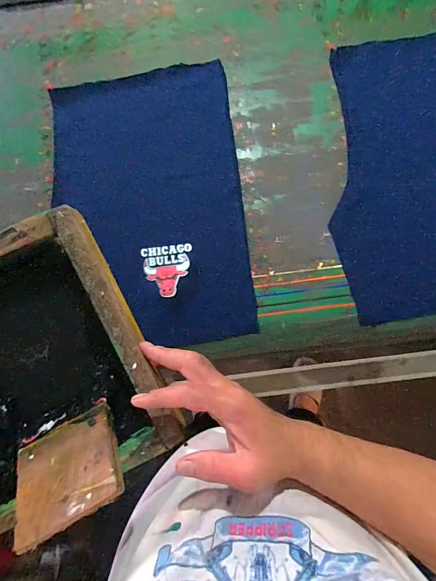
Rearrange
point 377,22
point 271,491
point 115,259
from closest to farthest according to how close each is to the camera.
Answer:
1. point 271,491
2. point 115,259
3. point 377,22

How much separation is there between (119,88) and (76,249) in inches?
15.74

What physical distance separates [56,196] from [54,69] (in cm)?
24.9

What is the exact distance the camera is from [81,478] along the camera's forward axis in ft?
0.972

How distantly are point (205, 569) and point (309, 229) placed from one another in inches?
17.63

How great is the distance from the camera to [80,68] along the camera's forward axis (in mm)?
590

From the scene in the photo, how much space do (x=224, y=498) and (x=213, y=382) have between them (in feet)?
0.366

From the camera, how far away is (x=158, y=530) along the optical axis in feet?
1.021

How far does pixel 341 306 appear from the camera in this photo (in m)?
0.508

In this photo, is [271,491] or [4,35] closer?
[271,491]

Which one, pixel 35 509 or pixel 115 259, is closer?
pixel 35 509

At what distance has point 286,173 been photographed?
0.539m

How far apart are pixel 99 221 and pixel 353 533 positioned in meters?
0.521

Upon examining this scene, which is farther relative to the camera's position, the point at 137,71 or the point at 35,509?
the point at 137,71

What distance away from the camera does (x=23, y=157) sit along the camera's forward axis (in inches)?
22.33

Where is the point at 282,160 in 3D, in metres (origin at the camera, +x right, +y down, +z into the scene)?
(0.109, -0.220, 0.543)

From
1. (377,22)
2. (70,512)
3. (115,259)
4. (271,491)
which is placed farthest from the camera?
(377,22)

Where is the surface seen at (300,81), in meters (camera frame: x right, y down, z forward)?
(0.146, -0.368, 0.565)

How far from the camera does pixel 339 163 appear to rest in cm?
53.4

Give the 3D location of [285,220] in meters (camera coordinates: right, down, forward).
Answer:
(0.111, -0.116, 0.527)

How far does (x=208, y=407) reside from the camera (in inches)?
11.22

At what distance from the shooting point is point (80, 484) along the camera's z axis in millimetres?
293

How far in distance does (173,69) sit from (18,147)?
306mm
